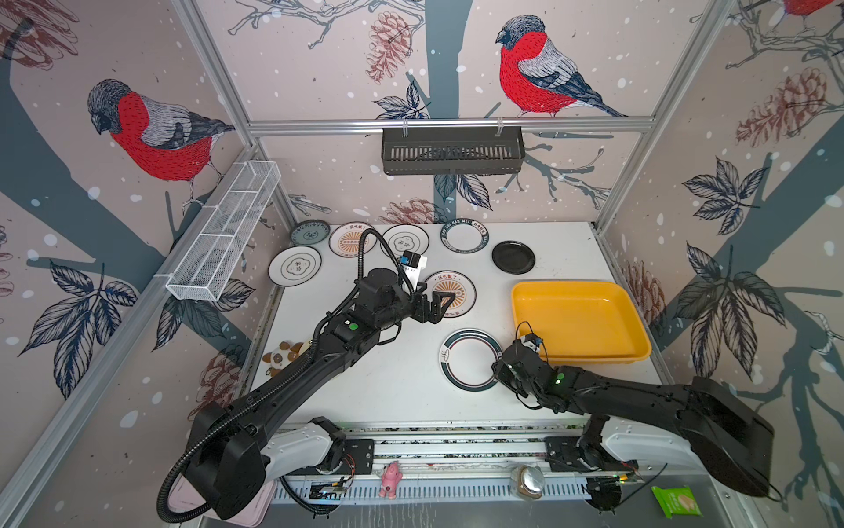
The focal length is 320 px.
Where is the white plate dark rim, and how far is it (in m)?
(294, 265), 1.112 m
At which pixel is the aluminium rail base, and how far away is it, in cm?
(437, 463), 73.4 cm
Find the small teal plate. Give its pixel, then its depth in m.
(308, 232), 1.214 m
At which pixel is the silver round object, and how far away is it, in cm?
(528, 482), 62.4 cm
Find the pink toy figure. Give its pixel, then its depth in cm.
(391, 474), 69.5 cm
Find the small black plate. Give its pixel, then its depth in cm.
(513, 257), 112.4 cm
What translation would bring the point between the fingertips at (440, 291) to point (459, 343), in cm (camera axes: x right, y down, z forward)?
6.0, 16.9, 15.8
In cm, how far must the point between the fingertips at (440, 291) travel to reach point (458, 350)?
24.0
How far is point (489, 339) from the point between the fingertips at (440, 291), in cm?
25.9
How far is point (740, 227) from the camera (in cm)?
68.1
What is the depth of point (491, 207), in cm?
122.0
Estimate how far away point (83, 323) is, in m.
0.523
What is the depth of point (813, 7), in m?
0.549
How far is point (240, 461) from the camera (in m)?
0.379
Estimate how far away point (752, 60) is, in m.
0.659
